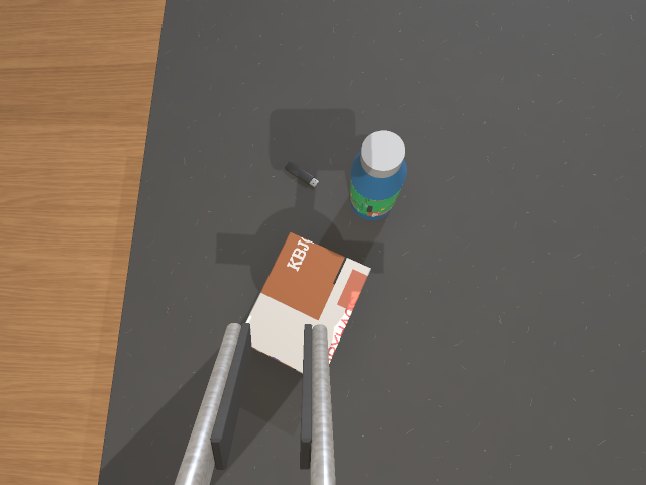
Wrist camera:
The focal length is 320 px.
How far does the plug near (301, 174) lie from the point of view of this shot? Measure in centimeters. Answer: 33.7 centimeters.
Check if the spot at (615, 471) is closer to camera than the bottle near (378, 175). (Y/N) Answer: N.
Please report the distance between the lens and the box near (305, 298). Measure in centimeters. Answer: 26.5 centimeters.
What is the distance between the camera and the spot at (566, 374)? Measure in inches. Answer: 11.3 inches.
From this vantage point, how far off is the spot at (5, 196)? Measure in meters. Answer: 1.210 meters.
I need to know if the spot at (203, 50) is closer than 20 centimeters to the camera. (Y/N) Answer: N.
